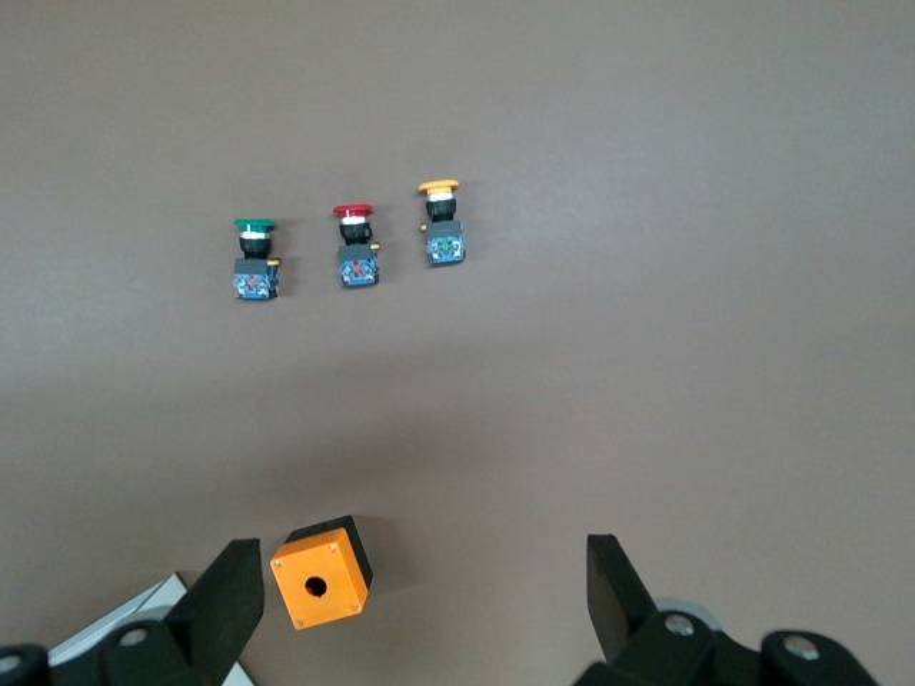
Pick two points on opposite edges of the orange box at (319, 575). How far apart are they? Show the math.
True span ≈ 8.8 cm
Edge pixels: (279, 589), (366, 560)
Span in pixels = √((366 - 279)² + (589 - 560)²) = 92 px
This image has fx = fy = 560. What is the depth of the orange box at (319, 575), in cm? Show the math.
Depth = focal length × true span / span in pixels = 560 × 8.8 / 92 = 53.6 cm
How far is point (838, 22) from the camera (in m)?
0.514
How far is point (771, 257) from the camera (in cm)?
54.6
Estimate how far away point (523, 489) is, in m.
0.588
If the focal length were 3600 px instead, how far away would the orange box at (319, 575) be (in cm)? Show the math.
Depth = focal length × true span / span in pixels = 3600 × 8.8 / 92 = 344.3 cm
